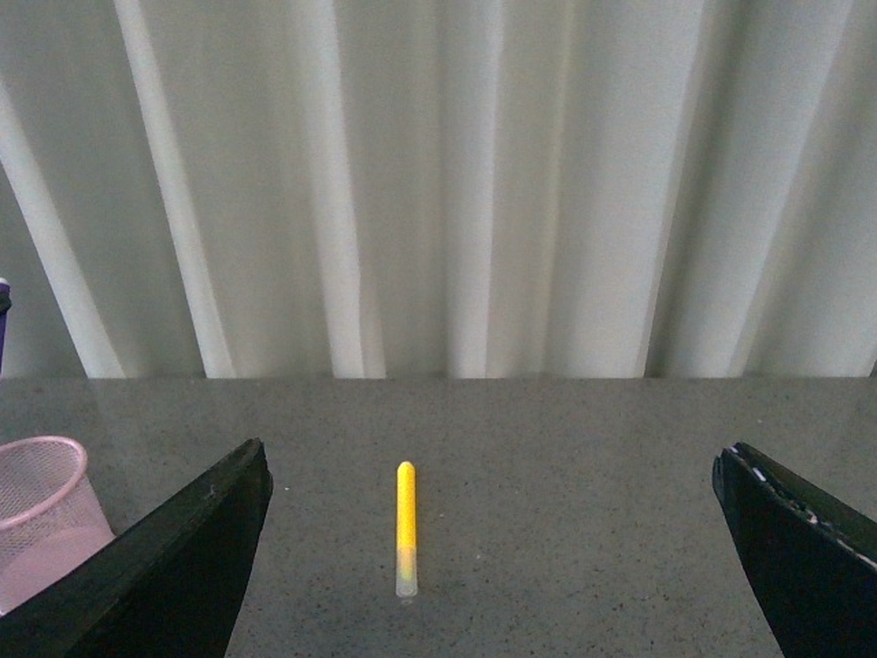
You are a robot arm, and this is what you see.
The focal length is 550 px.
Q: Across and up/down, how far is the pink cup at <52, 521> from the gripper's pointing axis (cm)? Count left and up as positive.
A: [+27, -22]
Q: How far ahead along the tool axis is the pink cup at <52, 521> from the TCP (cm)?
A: 17
